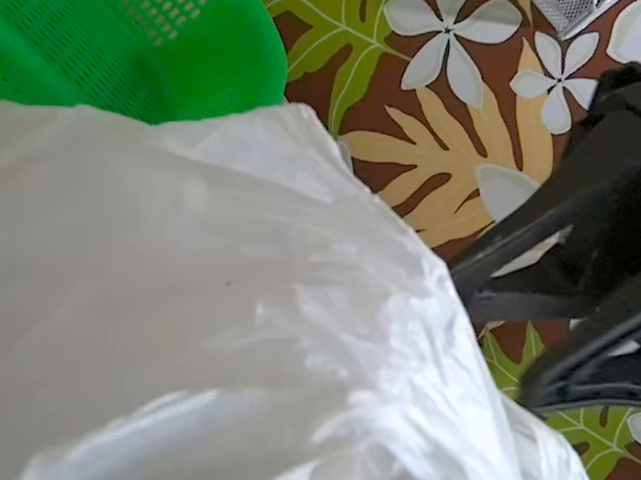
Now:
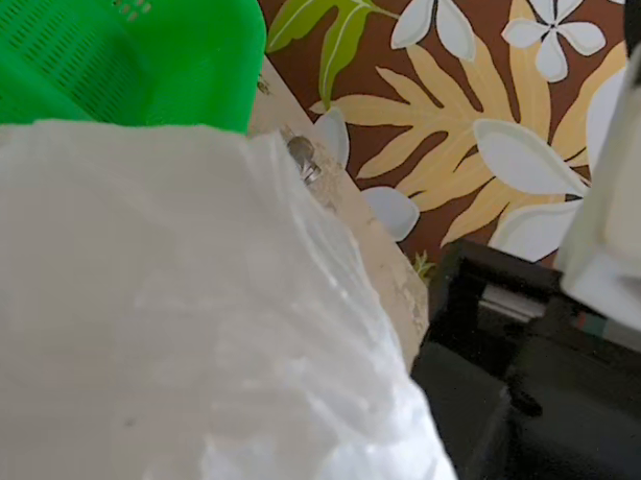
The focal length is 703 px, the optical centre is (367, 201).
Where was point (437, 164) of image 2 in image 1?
[439, 204]
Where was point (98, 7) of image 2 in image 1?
[126, 31]
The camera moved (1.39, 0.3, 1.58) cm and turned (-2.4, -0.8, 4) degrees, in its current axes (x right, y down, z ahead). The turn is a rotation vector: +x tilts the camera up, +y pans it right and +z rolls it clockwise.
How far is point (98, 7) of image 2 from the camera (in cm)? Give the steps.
Same point in image 1: (126, 31)
Lens distortion: small, but non-square pixels can throw off triangulation
Depth ≈ 53.4 cm
